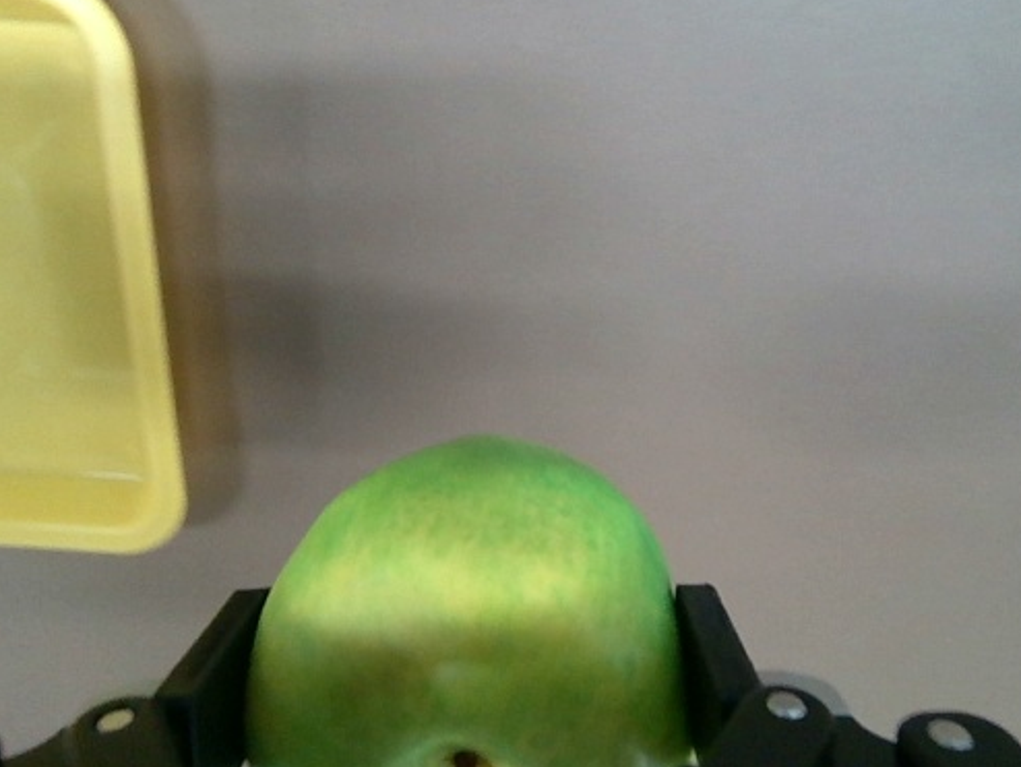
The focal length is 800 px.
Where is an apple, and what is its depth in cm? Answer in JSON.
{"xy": [466, 635], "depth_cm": 12.3}
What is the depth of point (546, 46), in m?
0.32
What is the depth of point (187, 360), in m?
0.37
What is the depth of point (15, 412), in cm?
38.3
